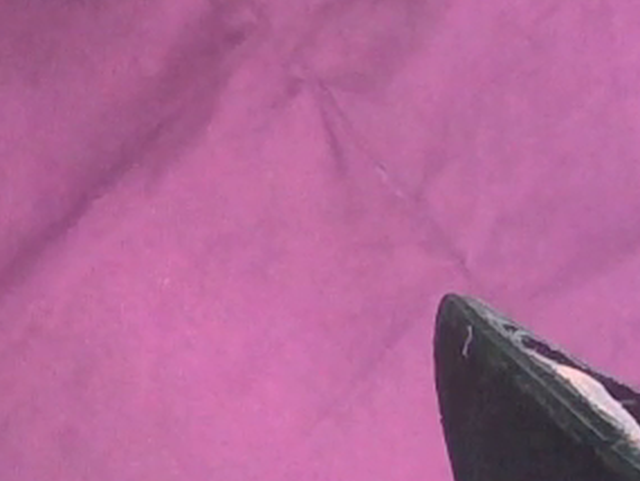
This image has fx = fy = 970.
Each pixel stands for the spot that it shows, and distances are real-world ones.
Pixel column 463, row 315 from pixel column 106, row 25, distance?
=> about 20.2 centimeters
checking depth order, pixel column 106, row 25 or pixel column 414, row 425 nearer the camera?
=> pixel column 106, row 25
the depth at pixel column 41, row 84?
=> about 29.5 centimeters
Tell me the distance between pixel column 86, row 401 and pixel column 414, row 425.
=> about 11.8 centimeters
